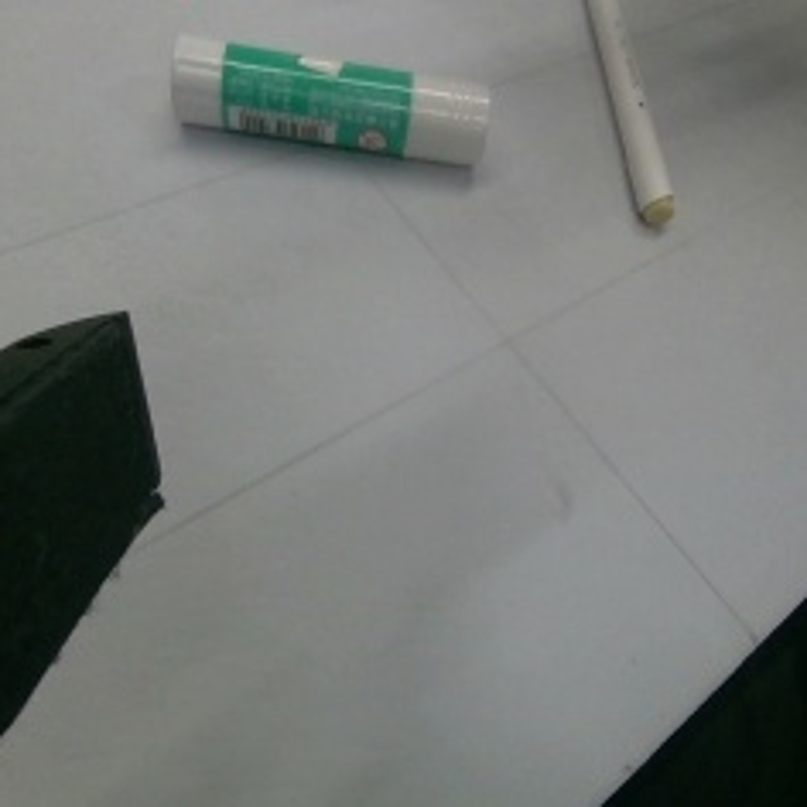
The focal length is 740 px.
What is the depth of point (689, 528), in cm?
20.1
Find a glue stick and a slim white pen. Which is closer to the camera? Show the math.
Glue stick: at (247, 90), depth ≈ 21.8 cm
Slim white pen: at (610, 35), depth ≈ 29.9 cm
Comparison: 21.8 < 29.9
Answer: glue stick
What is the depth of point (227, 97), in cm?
21.8
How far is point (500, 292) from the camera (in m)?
0.225
